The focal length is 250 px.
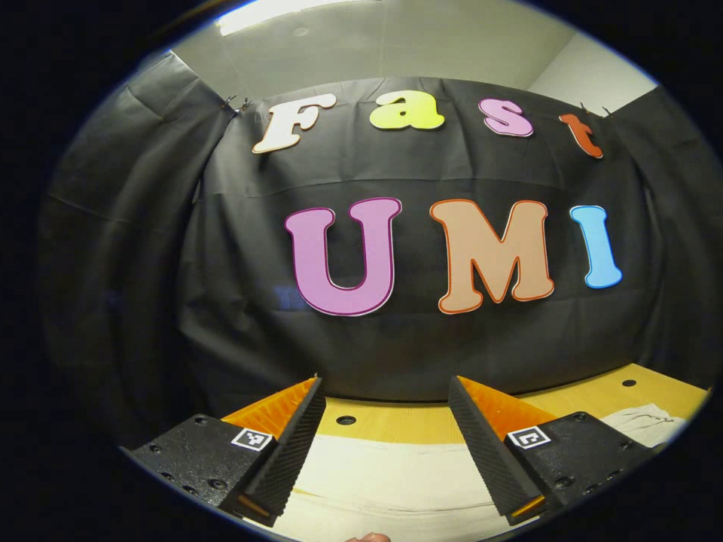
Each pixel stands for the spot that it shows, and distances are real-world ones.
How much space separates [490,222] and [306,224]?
1.469 ft

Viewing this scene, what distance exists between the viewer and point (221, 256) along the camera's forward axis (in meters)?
0.619

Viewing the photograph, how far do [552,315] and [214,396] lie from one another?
1083 mm

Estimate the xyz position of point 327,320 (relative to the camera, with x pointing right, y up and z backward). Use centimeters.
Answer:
(-8.4, -13.7, -57.9)

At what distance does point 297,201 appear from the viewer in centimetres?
59.2

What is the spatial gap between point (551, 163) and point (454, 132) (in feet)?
1.027

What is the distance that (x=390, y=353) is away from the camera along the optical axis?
550 mm

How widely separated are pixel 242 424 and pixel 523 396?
27.61 inches

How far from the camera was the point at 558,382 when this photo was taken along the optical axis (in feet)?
1.434

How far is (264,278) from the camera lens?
0.603 meters

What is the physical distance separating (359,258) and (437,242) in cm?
18.5

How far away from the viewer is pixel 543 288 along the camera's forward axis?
468 millimetres

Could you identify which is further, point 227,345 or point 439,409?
point 227,345

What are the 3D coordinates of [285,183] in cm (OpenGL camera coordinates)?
(-21.2, 27.1, -59.9)

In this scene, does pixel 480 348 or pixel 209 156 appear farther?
pixel 209 156

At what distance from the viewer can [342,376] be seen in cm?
59.0

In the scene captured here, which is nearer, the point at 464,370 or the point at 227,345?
the point at 464,370

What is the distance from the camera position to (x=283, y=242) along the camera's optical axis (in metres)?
0.598

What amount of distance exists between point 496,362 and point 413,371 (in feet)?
0.700

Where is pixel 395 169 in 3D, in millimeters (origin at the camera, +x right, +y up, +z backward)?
(78, 289, -552)

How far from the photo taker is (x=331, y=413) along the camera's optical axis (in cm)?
55.3
